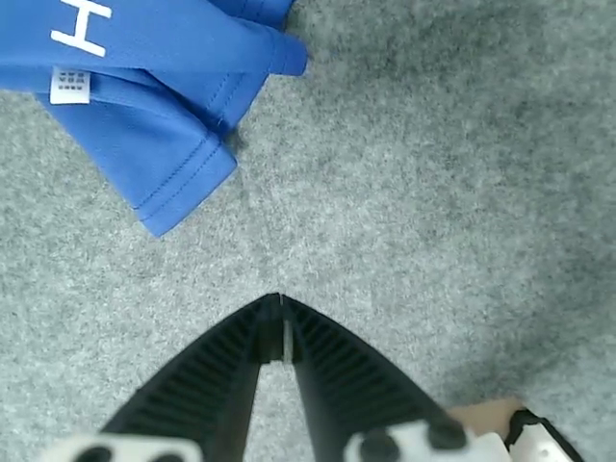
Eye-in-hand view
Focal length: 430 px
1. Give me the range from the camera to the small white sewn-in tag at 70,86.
16.4 cm.
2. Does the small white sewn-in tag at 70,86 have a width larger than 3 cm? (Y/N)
N.
